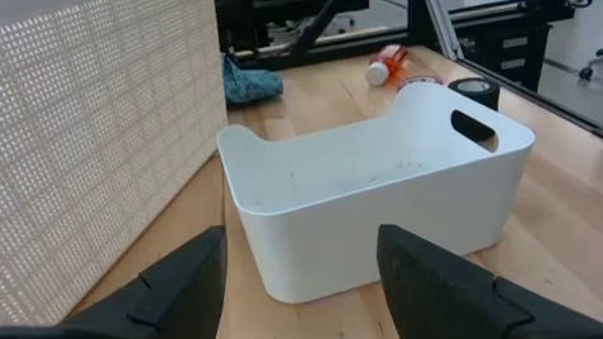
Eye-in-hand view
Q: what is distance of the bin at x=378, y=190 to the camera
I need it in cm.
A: Approximately 24.0 centimeters
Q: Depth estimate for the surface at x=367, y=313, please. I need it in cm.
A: Approximately 26.4 centimeters
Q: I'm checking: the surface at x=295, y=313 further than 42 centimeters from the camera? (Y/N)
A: N
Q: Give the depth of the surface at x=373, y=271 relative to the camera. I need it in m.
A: Approximately 0.277 meters
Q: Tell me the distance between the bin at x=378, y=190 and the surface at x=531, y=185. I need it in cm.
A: Approximately 19.1 centimeters
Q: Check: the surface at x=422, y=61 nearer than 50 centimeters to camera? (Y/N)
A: N
